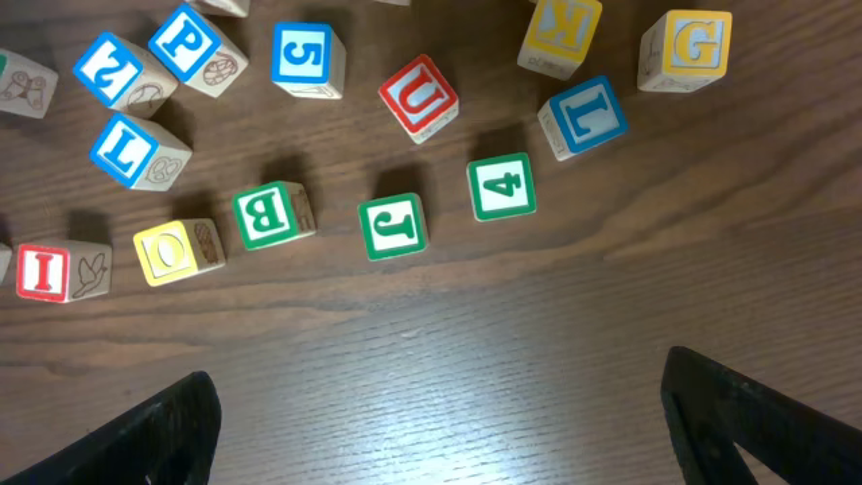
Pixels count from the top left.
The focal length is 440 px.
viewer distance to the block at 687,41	0.206 metres.
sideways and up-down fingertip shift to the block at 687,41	0.123 metres right, 0.072 metres up.
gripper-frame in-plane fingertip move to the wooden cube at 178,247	0.132 metres left, 0.028 metres down.
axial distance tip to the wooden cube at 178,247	0.135 metres.
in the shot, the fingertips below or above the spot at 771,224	Below.
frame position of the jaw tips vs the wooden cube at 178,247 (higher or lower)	Lower.
